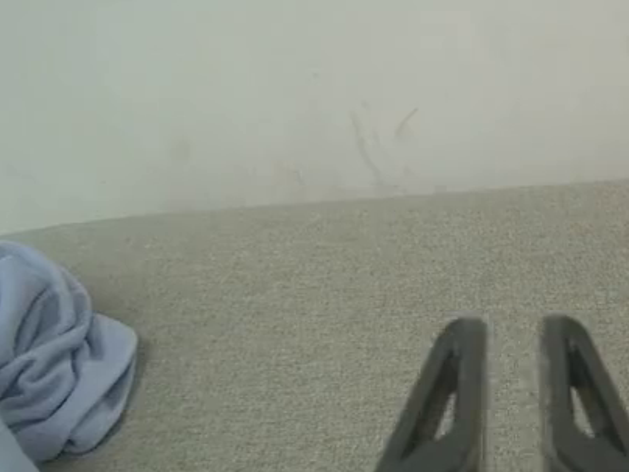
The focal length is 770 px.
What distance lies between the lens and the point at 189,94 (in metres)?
0.628

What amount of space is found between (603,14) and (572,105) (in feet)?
0.246

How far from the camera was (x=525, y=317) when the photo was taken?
33.7 cm

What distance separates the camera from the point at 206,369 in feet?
1.195

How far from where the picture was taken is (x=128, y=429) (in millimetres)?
343

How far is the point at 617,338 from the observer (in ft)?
1.016

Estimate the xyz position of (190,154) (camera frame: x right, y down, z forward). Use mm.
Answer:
(-93, -64, 658)

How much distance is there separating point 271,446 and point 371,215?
0.186m

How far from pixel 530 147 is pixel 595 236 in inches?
8.69

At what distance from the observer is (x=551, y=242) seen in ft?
1.283

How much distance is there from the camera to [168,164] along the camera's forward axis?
667 millimetres

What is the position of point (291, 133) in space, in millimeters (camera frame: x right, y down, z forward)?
(-16, -80, 631)

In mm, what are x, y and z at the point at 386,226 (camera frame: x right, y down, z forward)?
(41, -5, 448)

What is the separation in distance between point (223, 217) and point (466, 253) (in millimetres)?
169

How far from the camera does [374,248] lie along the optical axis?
0.426 m

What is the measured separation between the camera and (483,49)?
558 mm
